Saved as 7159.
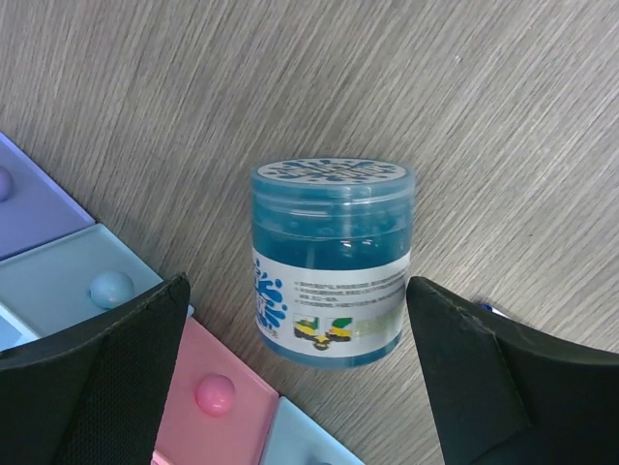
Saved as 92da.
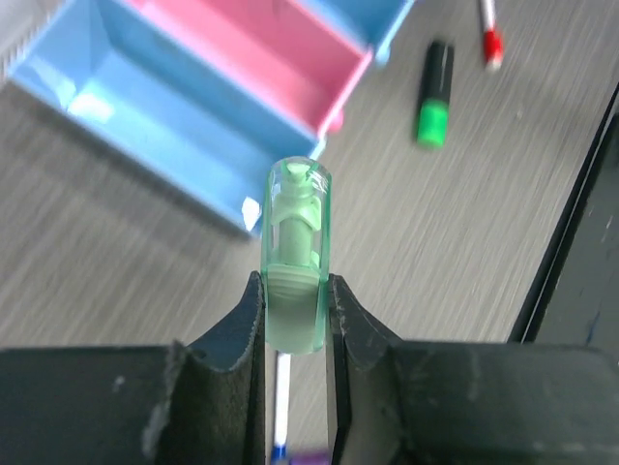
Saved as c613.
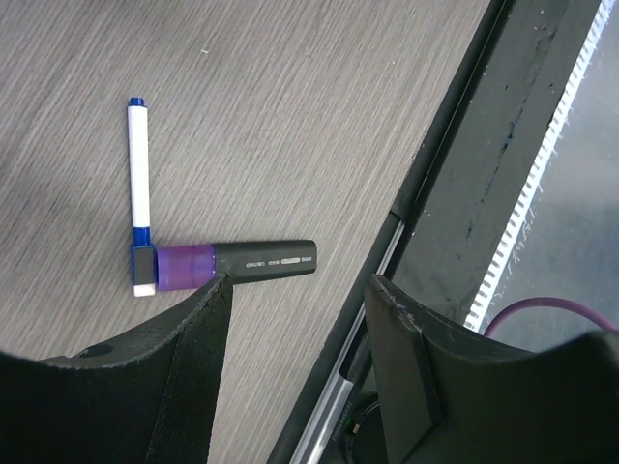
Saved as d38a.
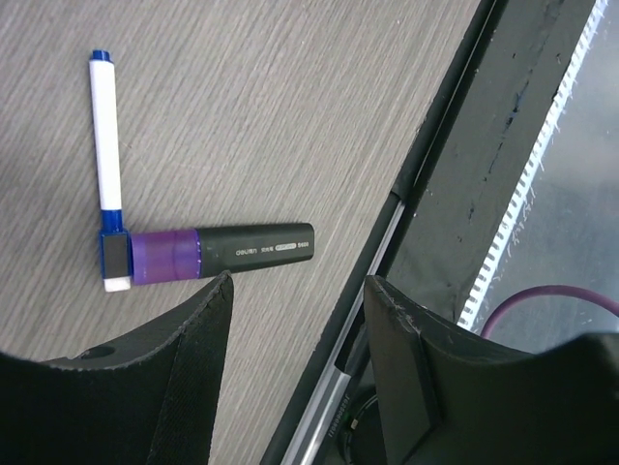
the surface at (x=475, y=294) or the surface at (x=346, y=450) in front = the surface at (x=346, y=450)
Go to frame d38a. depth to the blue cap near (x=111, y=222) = 0.180 meters
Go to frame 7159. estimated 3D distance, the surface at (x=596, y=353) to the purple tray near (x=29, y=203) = 0.232 meters
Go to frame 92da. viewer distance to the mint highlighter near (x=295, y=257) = 0.135 meters
